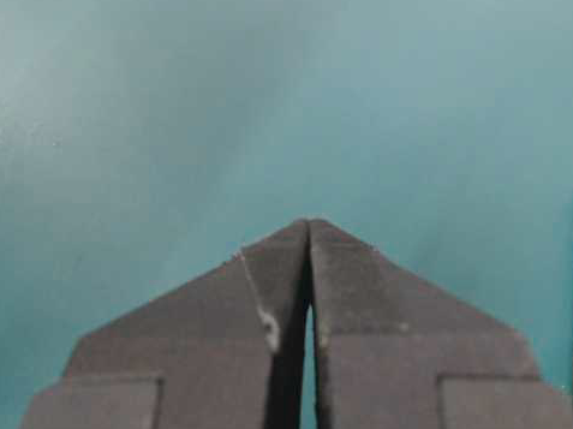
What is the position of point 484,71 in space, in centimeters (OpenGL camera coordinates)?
(6.8, 4.9, -26.5)

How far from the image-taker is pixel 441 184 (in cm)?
23.6

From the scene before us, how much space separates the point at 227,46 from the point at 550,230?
0.115 m

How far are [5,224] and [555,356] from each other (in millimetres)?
151

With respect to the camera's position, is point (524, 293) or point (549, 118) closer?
point (524, 293)

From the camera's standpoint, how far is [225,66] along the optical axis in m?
0.243

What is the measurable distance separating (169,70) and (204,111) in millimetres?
18

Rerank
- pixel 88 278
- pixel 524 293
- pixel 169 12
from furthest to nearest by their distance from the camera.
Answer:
1. pixel 169 12
2. pixel 524 293
3. pixel 88 278

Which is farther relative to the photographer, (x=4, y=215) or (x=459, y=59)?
(x=459, y=59)

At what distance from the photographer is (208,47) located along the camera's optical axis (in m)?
0.246

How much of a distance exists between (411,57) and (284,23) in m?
0.044

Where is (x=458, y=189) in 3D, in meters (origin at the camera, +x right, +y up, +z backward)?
(0.052, 0.008, -0.236)

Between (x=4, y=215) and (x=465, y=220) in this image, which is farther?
(x=465, y=220)

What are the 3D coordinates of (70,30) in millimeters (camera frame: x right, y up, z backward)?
(-65, 55, -238)

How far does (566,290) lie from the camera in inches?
8.88

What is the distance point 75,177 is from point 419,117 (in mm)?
108

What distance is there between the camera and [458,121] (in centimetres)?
25.1

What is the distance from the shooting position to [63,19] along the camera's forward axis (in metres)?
0.240

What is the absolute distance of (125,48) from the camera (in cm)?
23.9

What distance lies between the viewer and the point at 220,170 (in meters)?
0.222

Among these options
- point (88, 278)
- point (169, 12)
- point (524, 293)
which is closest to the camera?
point (88, 278)

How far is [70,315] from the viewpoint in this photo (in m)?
0.191
